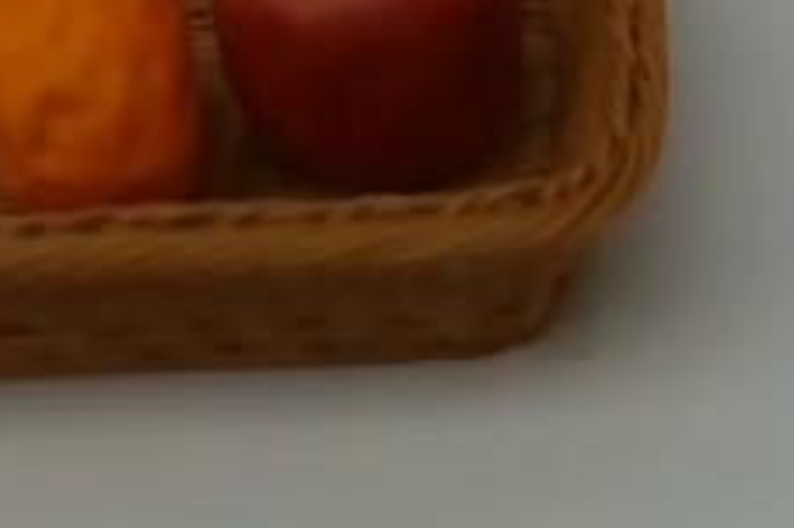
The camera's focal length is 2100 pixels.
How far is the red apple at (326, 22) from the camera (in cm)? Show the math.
True size ≈ 7.9 cm
Opposite edges: (215, 22), (519, 22)
Size in the image = 519 - 215 = 304 px
Distance = focal length × true size / size in the image = 2100 × 7.9 / 304 = 54.6 cm
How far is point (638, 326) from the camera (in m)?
0.559
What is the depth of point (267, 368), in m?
0.552
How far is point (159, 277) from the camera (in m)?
0.499
